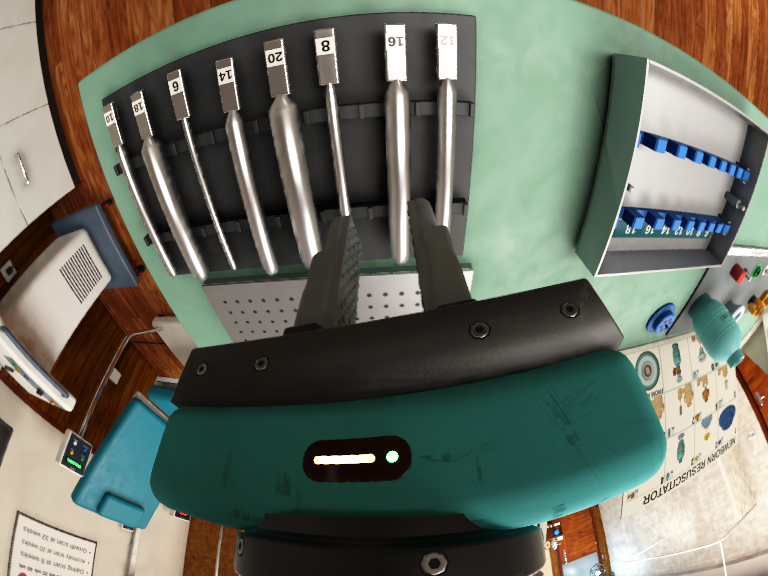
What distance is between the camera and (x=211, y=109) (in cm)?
16.9

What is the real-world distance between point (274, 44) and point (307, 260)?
15.5cm

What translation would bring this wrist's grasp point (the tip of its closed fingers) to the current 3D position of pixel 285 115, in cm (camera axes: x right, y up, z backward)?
(-5.8, 7.1, -0.5)

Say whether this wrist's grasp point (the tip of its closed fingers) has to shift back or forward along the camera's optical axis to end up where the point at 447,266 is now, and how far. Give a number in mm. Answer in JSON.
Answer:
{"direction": "back", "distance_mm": 53}

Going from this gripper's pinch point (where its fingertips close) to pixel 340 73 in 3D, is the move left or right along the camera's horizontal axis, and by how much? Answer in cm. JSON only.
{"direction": "left", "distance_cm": 2.8}

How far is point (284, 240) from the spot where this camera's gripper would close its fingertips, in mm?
130

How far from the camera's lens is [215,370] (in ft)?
0.226

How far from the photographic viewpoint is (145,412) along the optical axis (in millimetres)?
1070

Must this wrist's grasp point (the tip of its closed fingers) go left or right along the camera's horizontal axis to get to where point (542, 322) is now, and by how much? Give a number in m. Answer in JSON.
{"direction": "right", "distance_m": 0.033}

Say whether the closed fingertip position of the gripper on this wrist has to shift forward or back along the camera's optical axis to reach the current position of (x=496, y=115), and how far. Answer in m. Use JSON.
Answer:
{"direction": "forward", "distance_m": 0.034}

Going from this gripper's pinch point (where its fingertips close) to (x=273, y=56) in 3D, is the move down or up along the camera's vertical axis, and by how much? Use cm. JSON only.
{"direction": "up", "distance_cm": 10.4}

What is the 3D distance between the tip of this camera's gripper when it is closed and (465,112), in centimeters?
10.2

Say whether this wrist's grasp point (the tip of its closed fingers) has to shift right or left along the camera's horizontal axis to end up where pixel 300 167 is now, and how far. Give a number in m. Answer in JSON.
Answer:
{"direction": "left", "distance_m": 0.053}

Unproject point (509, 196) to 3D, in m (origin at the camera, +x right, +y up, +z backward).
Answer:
(0.103, 0.075, -0.227)

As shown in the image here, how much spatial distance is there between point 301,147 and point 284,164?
15 mm

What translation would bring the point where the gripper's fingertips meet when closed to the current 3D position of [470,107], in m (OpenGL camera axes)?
(0.056, 0.085, -0.018)

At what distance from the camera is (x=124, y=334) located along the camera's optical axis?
1.613 meters

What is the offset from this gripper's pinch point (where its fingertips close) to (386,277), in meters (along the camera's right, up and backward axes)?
(0.003, -0.023, -0.117)

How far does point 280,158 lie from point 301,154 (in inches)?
0.54

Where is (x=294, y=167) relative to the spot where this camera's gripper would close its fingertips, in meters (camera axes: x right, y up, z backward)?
(-0.057, 0.045, -0.028)
